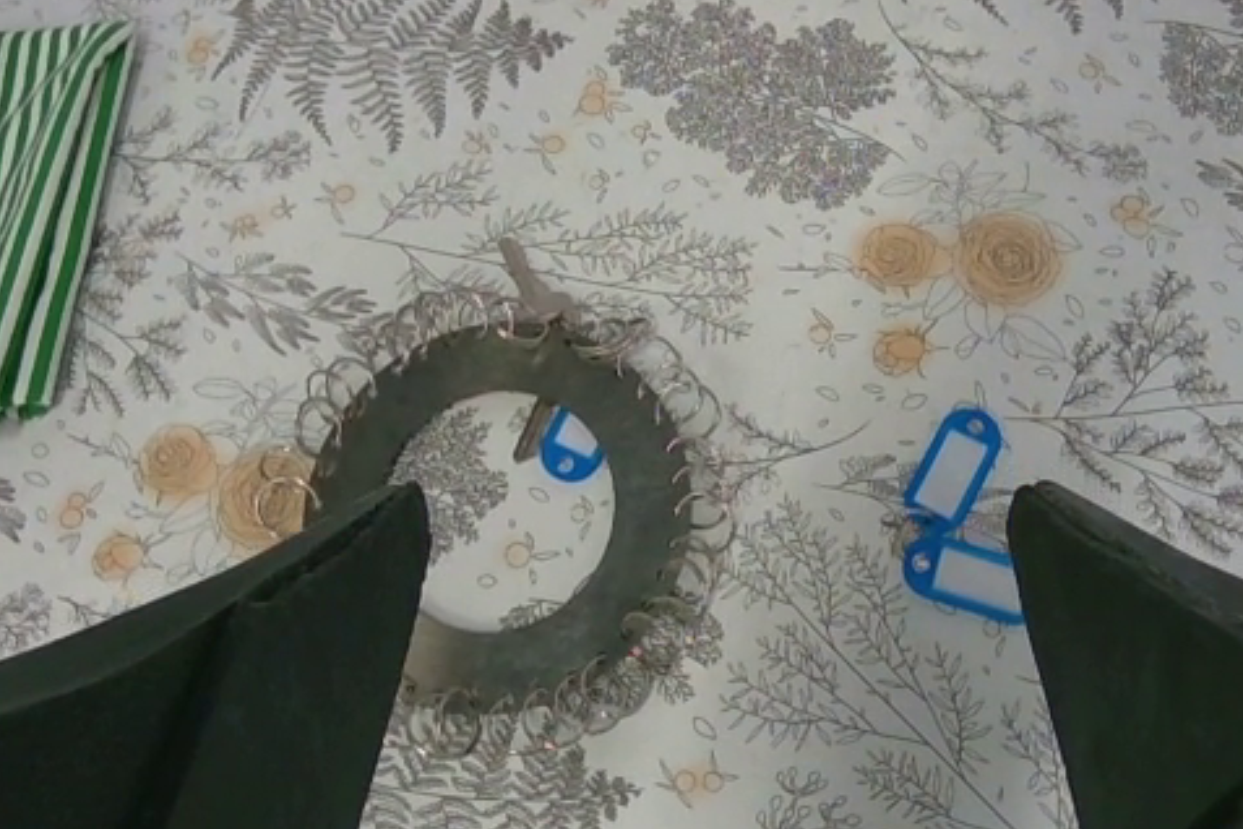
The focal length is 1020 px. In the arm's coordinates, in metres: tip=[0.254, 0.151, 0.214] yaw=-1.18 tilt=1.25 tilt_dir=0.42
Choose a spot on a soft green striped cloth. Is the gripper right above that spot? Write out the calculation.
Soft green striped cloth: pixel (1, 118)
Where the gripper would land: (782, 661)
Gap right in the image ~ -0.329 m
Gap up in the image ~ 0.223 m
Image right, in the arm's axes = (cos(yaw), sin(yaw)) = (cos(-1.18), sin(-1.18)) = (0.381, -0.925)
Image up, in the arm's axes = (-sin(yaw), cos(yaw)) = (0.925, 0.381)
Move = gap right * image right + gap up * image up = -0.329 * (0.381, -0.925) + 0.223 * (0.925, 0.381) = (0.081, 0.389) m
Target = tip + move = (0.254, 0.151) + (0.081, 0.389) = (0.335, 0.540) m
Length of the move = sqrt(0.081**2 + 0.389**2) = 0.397 m
Lined up (within 0.02 m)? 0.397 >= 0.02, so no
